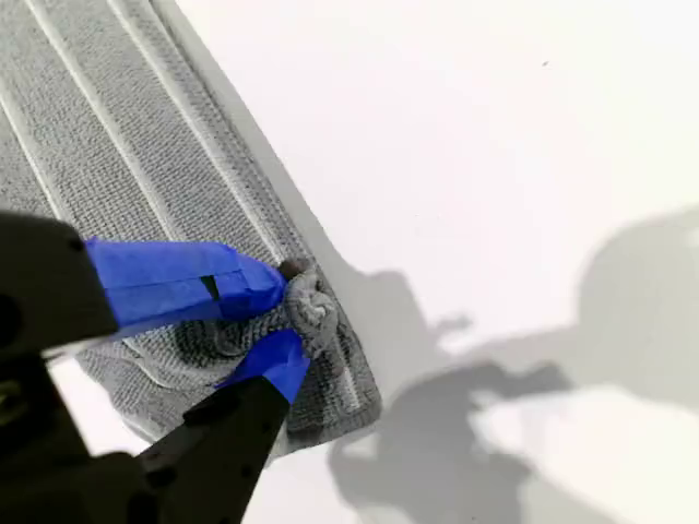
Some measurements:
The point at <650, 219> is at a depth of 12.1 centimetres.
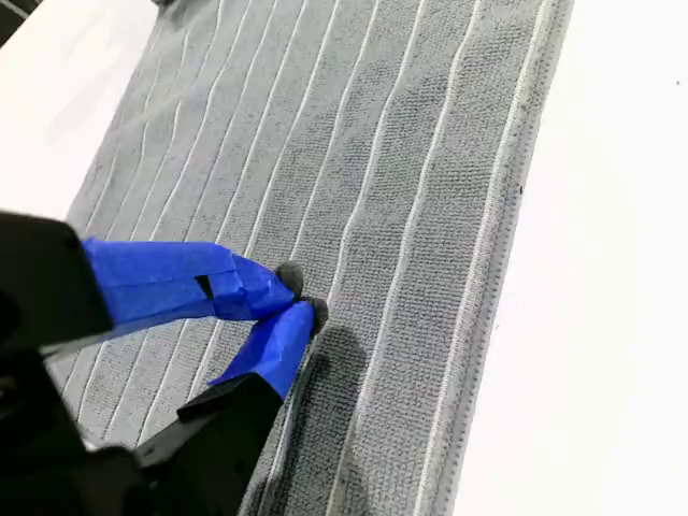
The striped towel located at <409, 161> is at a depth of 16.4 centimetres.
